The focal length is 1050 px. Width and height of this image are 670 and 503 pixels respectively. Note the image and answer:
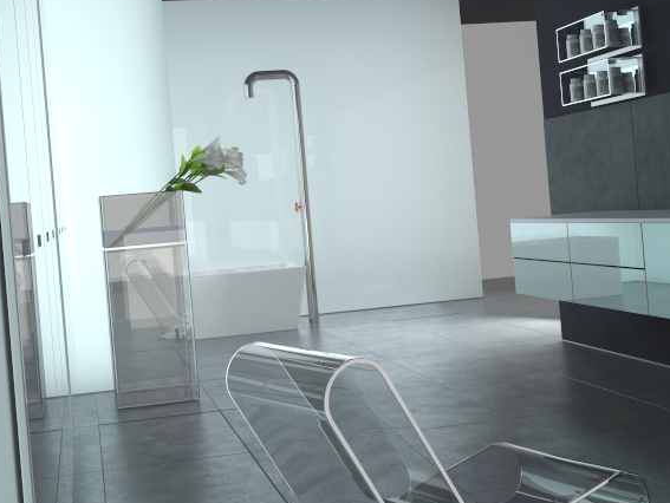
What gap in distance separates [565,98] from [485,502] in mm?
4877

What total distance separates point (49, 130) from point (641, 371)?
174 inches

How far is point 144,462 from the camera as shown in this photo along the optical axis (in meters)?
5.70

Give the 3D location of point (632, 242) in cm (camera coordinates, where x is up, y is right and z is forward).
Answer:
(5, 173, 618)

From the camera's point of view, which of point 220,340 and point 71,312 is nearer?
point 71,312

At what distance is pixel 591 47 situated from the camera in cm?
761

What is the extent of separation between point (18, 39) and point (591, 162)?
632cm

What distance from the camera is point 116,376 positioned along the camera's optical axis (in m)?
7.29

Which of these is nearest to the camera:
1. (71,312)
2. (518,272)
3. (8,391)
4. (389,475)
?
(8,391)

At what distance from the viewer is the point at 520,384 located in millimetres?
7116

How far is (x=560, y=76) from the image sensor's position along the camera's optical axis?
7908 mm

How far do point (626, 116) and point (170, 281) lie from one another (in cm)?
344

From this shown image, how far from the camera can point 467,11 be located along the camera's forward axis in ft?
47.4

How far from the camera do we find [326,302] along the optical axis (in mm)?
12399

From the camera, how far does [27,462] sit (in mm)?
1668

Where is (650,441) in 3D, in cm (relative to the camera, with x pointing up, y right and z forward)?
(-95, 157, 537)

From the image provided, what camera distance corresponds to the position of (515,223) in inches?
306

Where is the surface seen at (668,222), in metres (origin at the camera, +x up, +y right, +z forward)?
(0.16, 1.81, 5.79)

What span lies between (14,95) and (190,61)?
10129 mm

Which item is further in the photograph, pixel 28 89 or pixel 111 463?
pixel 111 463

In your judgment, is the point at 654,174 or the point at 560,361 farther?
the point at 560,361

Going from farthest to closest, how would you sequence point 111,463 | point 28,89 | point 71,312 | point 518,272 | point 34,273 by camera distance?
point 518,272 > point 71,312 > point 111,463 > point 28,89 > point 34,273

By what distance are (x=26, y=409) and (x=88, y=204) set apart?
6.48 meters
